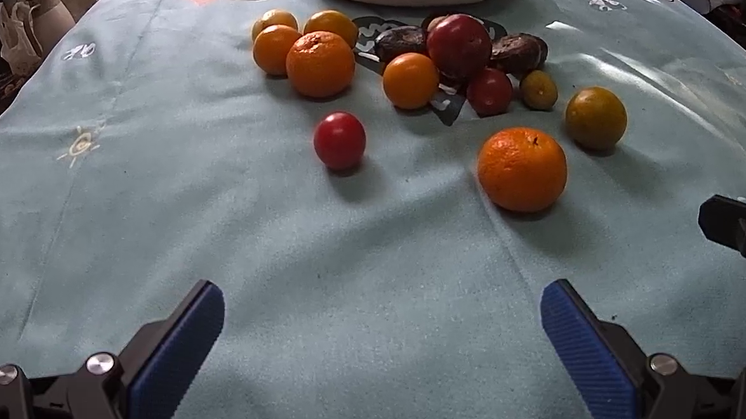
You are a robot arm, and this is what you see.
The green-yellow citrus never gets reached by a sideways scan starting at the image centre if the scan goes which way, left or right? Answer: left
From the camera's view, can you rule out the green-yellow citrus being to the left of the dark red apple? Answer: yes
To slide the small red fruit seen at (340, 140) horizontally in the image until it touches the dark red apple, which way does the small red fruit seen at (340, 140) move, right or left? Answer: right
